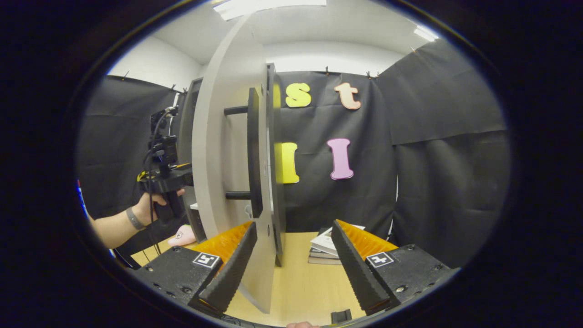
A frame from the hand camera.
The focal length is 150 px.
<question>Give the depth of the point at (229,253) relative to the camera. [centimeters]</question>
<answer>about 7.4 centimeters</answer>
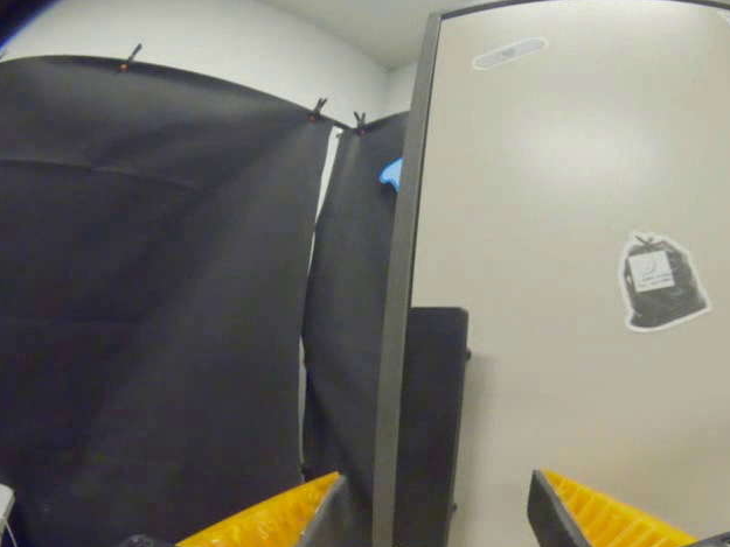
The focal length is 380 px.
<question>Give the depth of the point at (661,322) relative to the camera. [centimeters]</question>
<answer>about 11.6 centimeters</answer>
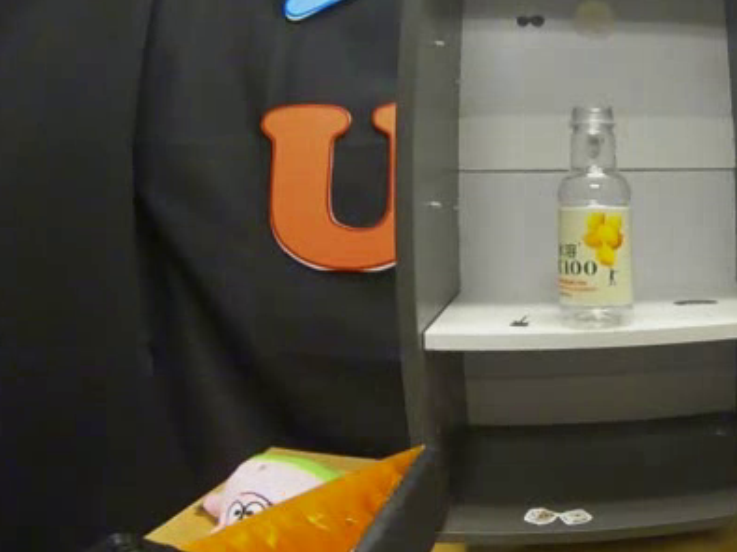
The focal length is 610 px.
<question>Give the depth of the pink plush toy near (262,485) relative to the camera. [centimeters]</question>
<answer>about 63.0 centimeters</answer>
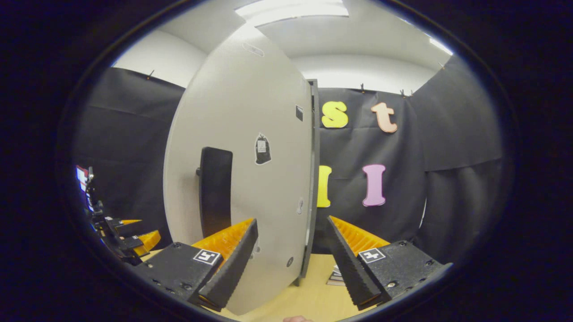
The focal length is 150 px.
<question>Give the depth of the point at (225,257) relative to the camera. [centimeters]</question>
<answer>about 6.9 centimeters</answer>
